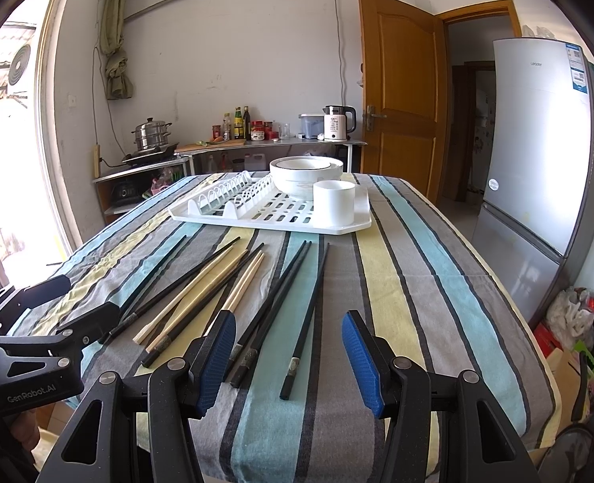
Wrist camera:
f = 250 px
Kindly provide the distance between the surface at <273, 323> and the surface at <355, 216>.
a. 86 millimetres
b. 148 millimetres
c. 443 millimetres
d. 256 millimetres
d. 256 millimetres
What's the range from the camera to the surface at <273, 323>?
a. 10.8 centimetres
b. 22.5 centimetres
b. 22.5 centimetres
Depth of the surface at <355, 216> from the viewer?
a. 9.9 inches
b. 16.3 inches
b. 16.3 inches
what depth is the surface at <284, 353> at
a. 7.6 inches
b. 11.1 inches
a. 7.6 inches
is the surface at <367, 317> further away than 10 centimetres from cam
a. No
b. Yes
b. Yes
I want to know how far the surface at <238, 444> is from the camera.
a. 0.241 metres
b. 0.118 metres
b. 0.118 metres
